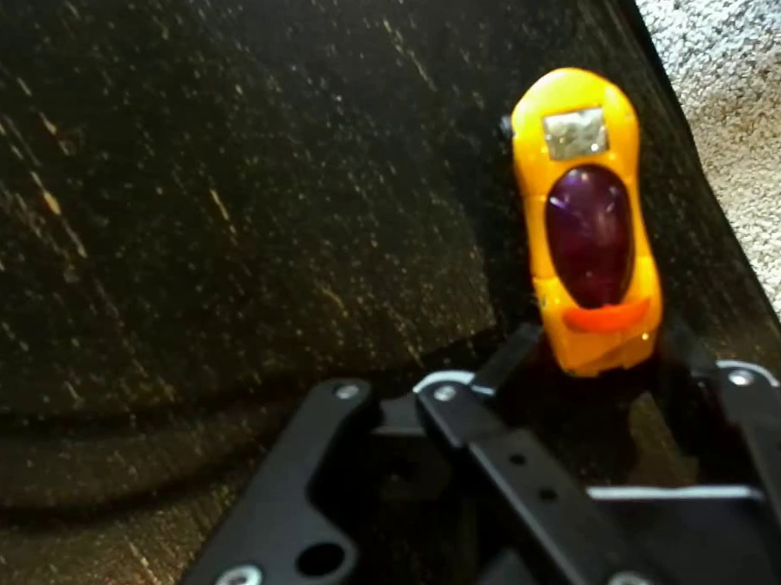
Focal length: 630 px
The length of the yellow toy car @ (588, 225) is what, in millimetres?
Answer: 71 mm end to end.
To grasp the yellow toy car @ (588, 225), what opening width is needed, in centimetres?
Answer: Around 2.6 cm across.
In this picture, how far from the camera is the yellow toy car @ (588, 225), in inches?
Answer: I'd estimate 5.5 in.
